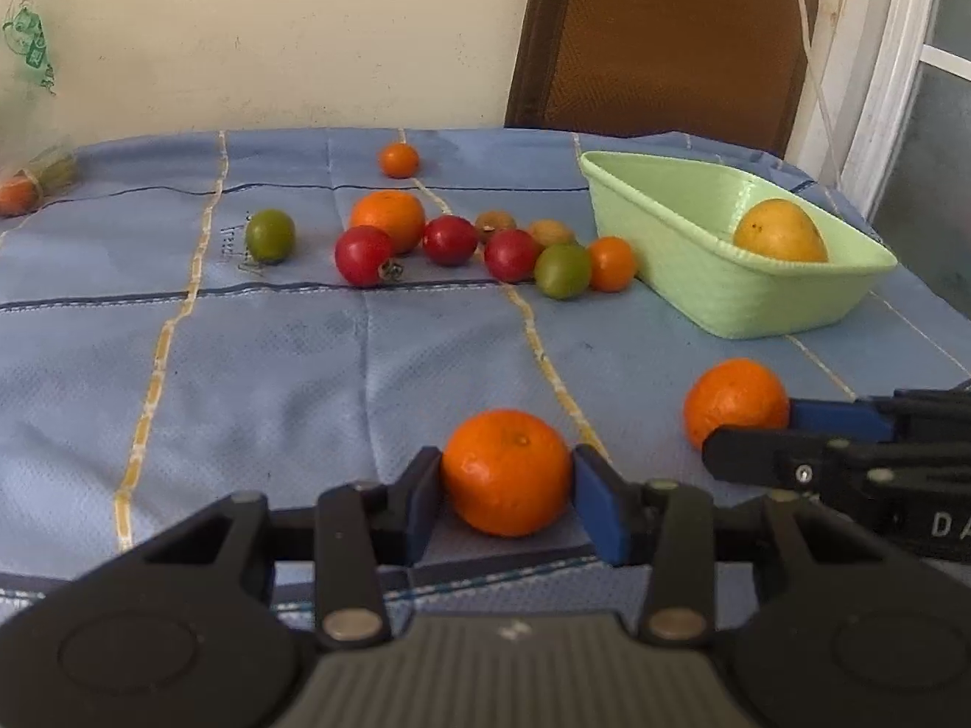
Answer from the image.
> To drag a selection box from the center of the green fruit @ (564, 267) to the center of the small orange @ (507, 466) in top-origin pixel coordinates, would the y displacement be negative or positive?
positive
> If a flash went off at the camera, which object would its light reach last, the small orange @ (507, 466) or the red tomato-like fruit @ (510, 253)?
the red tomato-like fruit
